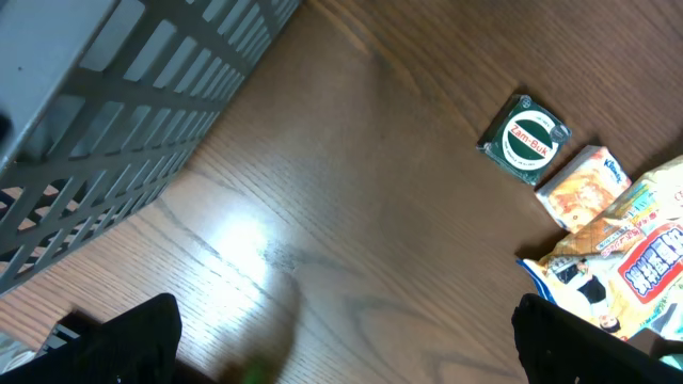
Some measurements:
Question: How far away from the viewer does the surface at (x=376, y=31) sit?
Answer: The z-distance from the camera to the surface at (x=376, y=31) is 330mm.

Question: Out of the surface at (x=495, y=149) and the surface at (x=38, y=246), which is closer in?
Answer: Weighing the surface at (x=495, y=149) against the surface at (x=38, y=246) for camera distance, the nearer is the surface at (x=38, y=246).

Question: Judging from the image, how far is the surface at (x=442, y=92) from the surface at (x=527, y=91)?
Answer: Measured point to point, the surface at (x=442, y=92) and the surface at (x=527, y=91) are 87mm apart.

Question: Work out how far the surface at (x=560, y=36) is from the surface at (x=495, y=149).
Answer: From the surface at (x=560, y=36) to the surface at (x=495, y=149) it is 133mm.

